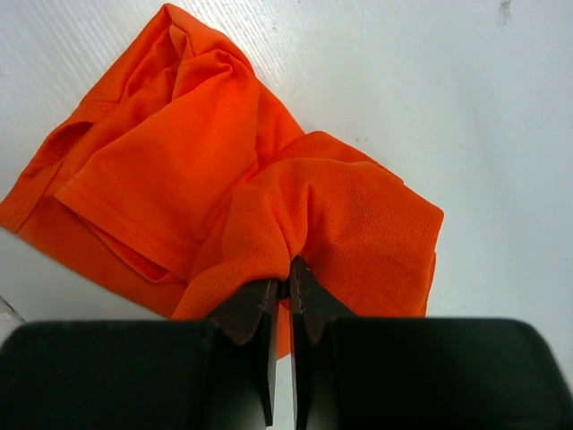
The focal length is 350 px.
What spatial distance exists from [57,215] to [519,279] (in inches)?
16.34

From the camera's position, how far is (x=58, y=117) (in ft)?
0.687

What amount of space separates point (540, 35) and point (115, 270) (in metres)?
0.402

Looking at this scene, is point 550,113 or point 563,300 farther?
point 563,300

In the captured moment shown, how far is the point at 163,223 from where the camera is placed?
20.7 cm

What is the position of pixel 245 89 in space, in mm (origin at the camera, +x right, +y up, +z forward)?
(-23, 75, 211)

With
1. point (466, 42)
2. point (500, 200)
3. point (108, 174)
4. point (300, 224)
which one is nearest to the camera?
point (300, 224)

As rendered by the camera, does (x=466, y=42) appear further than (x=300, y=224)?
Yes

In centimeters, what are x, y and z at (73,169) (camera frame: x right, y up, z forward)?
(-12.1, 2.5, 20.2)

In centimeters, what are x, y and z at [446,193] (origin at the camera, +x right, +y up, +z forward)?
(14.5, 1.8, 31.2)

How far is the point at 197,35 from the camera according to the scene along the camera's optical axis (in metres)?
0.209

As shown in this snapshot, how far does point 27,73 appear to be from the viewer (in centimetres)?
20.1

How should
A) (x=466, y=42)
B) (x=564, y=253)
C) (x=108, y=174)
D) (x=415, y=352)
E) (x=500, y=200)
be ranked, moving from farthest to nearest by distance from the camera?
(x=564, y=253), (x=500, y=200), (x=466, y=42), (x=108, y=174), (x=415, y=352)

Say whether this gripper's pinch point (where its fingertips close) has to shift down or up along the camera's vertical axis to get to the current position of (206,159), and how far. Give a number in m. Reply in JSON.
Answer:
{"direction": "up", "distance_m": 0.052}

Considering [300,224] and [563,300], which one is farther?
[563,300]

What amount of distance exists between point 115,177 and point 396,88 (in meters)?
0.216

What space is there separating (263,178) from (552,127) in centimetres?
34.0

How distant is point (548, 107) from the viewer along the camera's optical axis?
13.12 inches

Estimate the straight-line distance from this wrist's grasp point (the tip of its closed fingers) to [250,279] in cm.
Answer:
4.2

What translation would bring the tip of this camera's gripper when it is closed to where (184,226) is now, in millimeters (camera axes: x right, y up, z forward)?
(-58, 13, 59)

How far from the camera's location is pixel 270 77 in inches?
9.67

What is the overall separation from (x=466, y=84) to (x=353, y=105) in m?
0.111

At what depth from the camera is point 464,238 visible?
0.328 m

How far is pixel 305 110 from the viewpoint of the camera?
10.14 inches

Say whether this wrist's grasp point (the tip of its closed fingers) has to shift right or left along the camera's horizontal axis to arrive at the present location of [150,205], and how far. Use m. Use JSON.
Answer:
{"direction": "left", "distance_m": 0.076}

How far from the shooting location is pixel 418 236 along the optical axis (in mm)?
150

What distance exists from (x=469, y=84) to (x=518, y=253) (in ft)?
0.590
